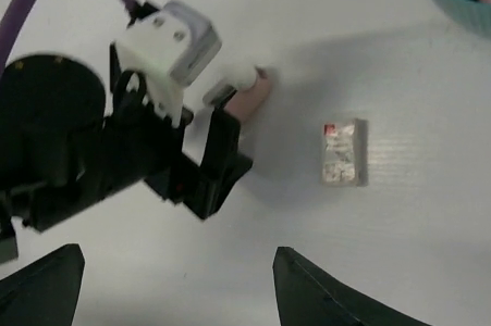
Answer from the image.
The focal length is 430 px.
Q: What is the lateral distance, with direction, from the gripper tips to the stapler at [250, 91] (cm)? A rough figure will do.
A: right by 6cm
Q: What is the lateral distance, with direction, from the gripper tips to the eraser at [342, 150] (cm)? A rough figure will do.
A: right by 13cm
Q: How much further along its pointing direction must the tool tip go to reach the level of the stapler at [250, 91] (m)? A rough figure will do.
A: around 0.24m
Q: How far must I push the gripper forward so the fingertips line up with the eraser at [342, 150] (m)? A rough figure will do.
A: around 0.17m
